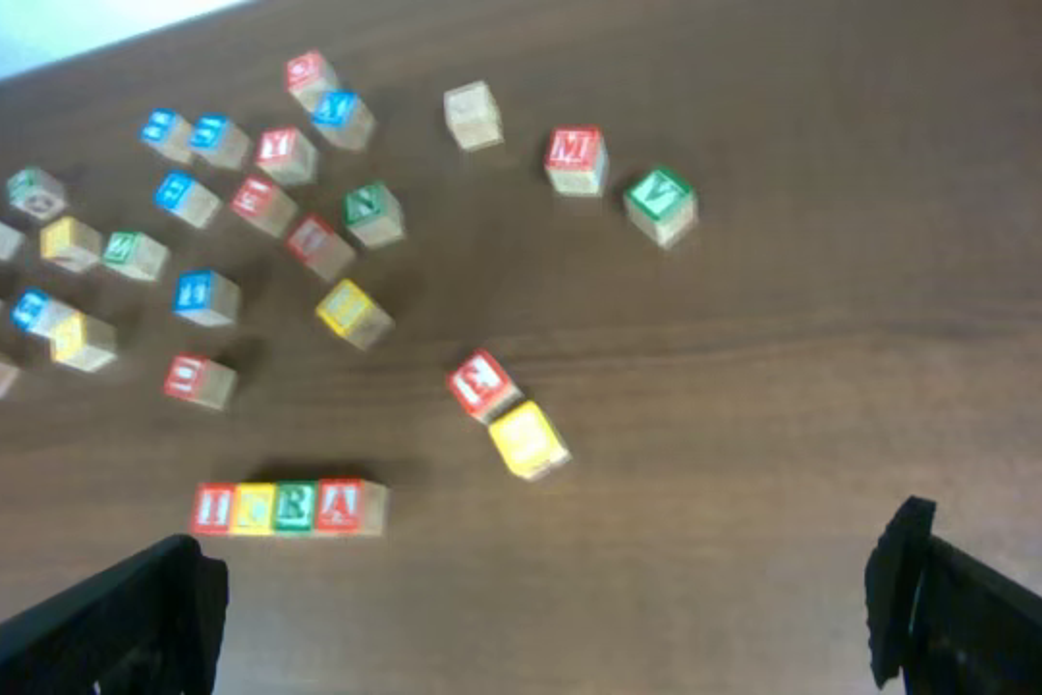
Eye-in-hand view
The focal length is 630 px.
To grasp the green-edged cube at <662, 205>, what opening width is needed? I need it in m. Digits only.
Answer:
0.041
